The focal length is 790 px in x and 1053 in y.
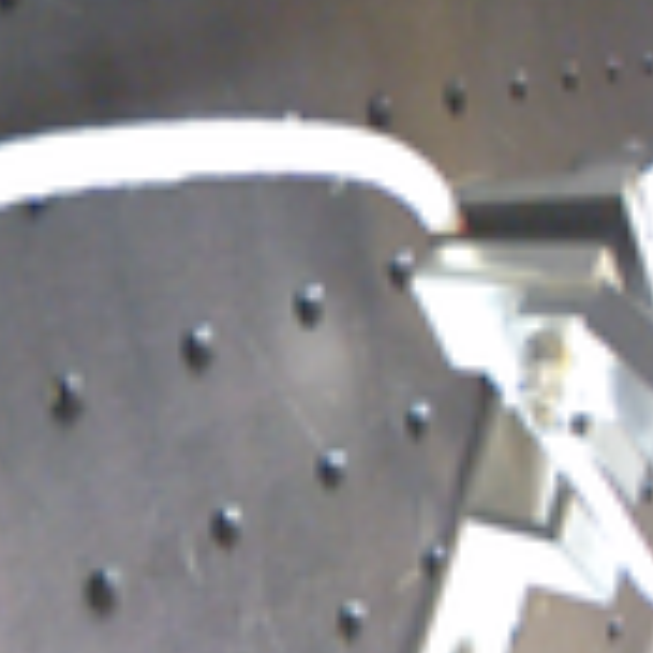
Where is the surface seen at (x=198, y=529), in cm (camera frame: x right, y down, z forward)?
(-2.2, 2.6, 13.3)

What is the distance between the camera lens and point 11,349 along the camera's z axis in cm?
11.2

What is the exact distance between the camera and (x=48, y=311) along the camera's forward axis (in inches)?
4.55

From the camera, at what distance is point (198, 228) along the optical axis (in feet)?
0.434

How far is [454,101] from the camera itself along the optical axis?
0.583 feet

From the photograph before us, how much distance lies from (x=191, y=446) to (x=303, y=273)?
0.108ft

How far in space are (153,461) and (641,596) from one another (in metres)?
0.174

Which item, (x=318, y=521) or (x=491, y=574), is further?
(x=491, y=574)

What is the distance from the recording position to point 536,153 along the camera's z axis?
193 mm

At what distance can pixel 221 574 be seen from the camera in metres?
0.136

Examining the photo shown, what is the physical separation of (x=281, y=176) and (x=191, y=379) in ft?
0.108

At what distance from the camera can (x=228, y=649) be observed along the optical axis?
0.449 feet

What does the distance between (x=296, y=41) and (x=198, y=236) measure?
3.6cm

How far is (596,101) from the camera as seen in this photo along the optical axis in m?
0.213

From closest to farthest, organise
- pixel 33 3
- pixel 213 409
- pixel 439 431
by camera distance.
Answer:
pixel 33 3, pixel 213 409, pixel 439 431

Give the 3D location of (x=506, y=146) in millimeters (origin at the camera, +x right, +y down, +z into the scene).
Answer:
(44, -32, 185)

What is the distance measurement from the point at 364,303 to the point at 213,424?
0.038 m

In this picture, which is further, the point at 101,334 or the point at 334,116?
the point at 334,116

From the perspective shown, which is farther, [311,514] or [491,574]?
[491,574]

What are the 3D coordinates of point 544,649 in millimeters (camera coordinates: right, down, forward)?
(58, 65, 199)

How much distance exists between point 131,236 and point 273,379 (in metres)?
0.034

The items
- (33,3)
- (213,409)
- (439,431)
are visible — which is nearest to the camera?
(33,3)

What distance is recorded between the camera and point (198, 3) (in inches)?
5.17
